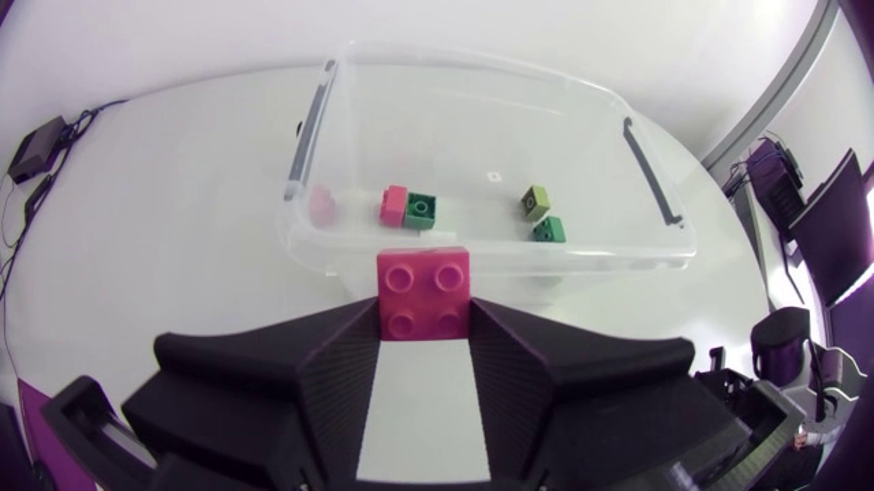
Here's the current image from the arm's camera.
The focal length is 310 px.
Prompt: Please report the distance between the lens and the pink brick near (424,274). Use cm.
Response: It's about 10 cm away.

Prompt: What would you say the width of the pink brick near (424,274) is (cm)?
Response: That'd be about 3 cm.

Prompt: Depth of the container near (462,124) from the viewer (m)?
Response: It's about 0.28 m away.

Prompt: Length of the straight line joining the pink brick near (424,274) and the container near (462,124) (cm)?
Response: Roughly 21 cm in a straight line.

